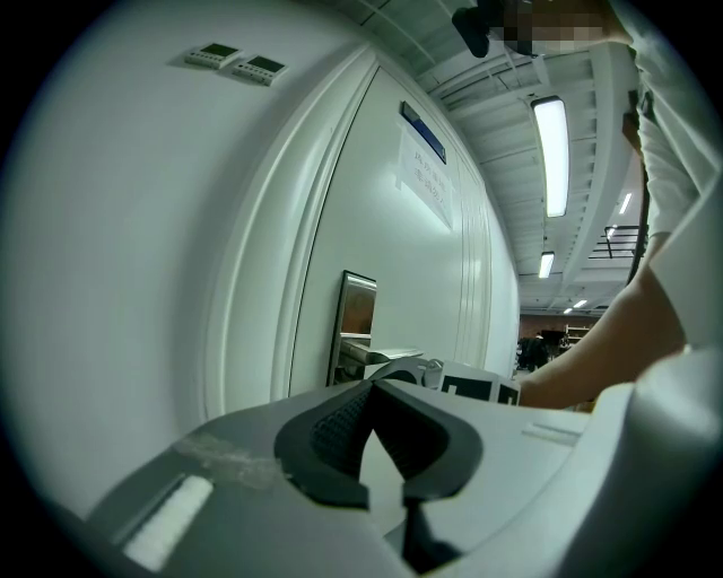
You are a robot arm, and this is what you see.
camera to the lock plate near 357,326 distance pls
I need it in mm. 282 mm
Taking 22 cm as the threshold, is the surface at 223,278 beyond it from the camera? No
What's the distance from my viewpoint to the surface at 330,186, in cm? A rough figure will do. 26 cm
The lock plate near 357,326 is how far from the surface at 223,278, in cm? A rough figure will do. 20 cm
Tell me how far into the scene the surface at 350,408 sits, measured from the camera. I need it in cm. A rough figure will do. 7 cm
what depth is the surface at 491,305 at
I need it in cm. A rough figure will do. 92 cm
